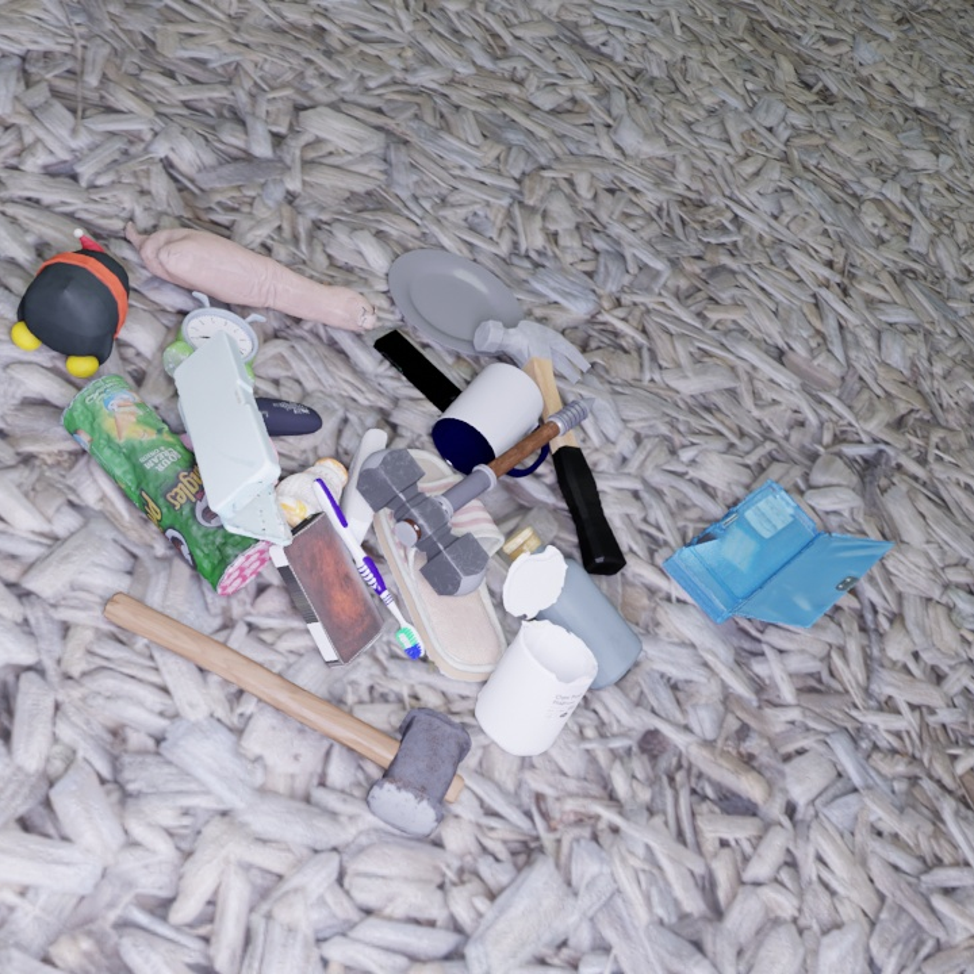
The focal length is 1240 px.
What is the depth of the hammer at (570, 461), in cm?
135.8
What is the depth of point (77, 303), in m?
1.137
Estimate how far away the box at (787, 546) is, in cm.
135.3
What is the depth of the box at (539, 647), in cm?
108.0
